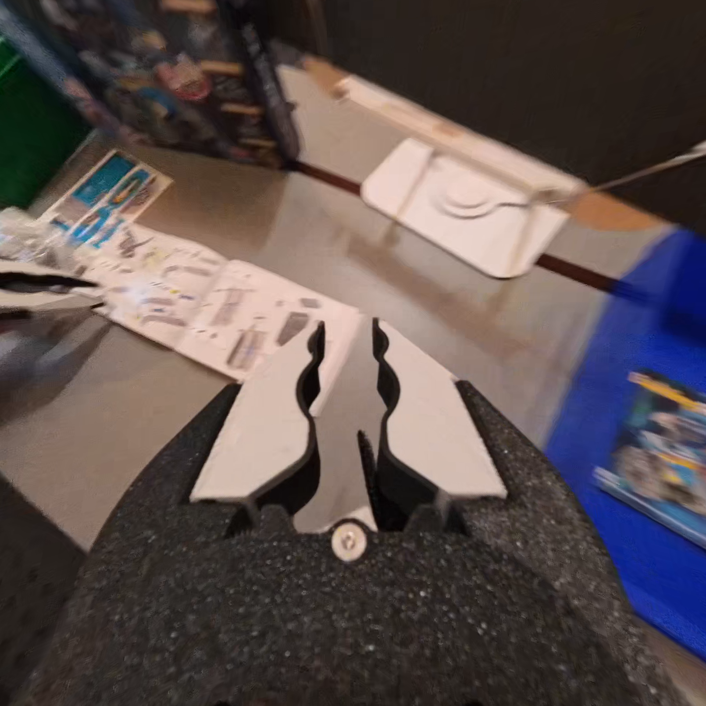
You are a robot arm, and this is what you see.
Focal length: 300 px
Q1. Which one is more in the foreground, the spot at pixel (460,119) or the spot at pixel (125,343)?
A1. The spot at pixel (460,119).

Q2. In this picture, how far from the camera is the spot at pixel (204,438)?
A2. 3.0 in.

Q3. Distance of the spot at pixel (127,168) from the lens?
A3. 17.4 in.

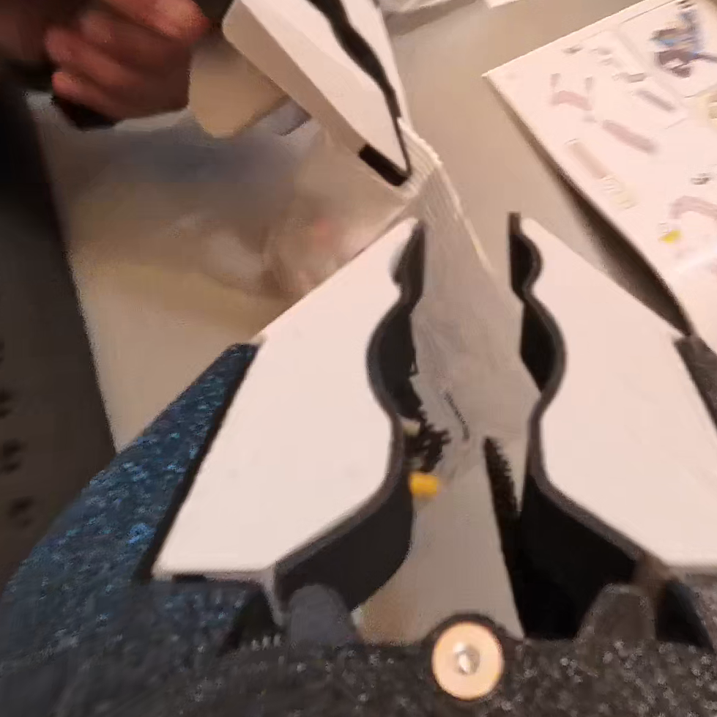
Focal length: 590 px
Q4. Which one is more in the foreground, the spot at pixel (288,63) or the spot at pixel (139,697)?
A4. The spot at pixel (139,697).

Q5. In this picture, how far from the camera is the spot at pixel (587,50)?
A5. 10.6 in.

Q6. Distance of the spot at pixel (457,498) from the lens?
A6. 9.0 in.

